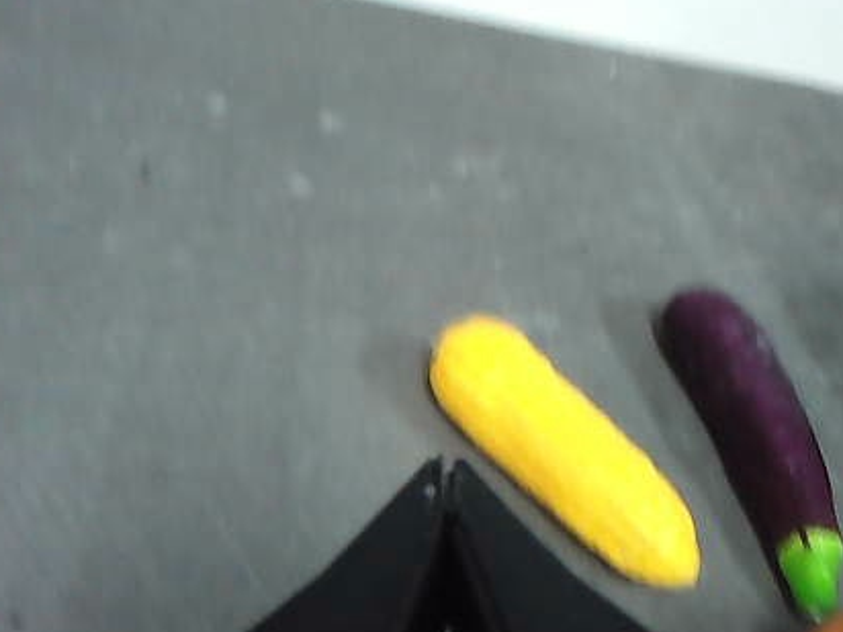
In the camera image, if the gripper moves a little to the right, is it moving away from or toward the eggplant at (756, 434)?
toward
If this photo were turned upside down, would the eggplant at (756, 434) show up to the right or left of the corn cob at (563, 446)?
left
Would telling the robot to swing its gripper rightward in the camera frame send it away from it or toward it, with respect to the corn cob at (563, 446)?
toward it
